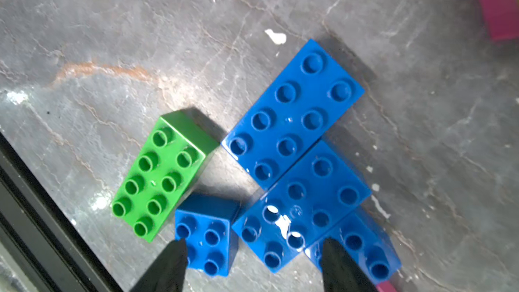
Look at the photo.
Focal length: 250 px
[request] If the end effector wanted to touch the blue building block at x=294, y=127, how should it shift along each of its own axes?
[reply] 17 millimetres right, then 31 millimetres up, then 36 millimetres forward.
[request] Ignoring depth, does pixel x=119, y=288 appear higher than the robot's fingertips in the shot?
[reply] Nope.
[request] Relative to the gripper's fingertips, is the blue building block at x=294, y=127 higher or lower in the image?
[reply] Higher.
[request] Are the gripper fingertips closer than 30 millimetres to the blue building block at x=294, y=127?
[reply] Nope.
